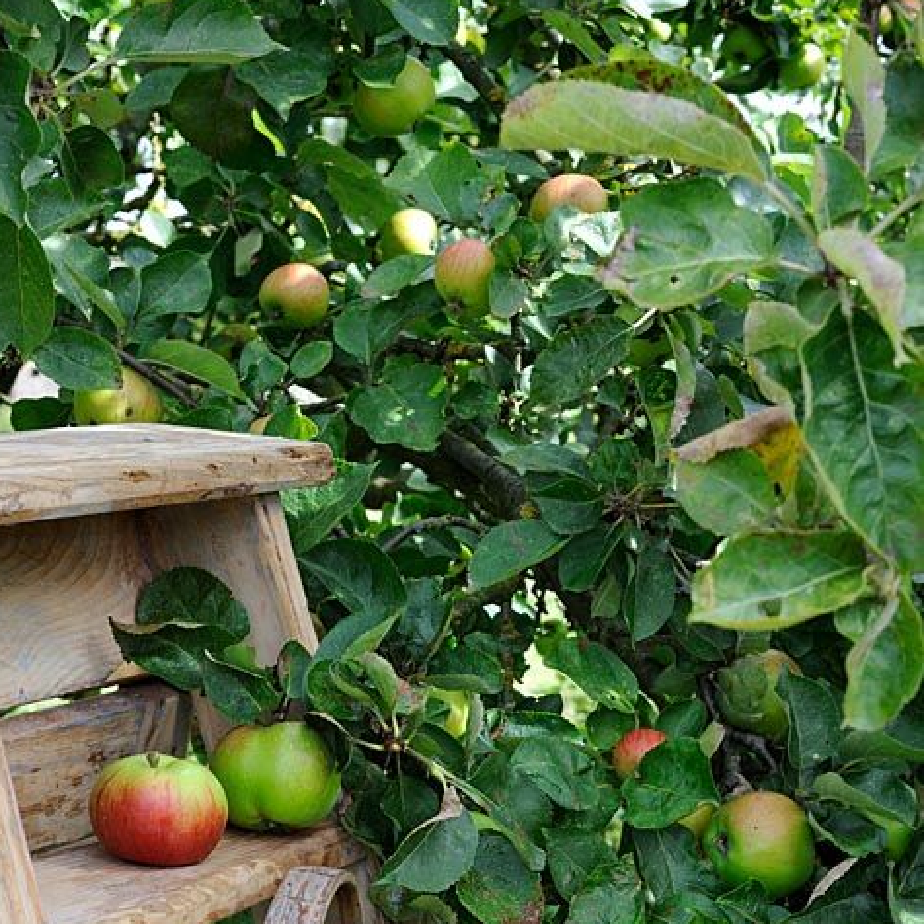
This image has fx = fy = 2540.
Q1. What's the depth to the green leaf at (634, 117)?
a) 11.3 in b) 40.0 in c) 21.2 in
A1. b

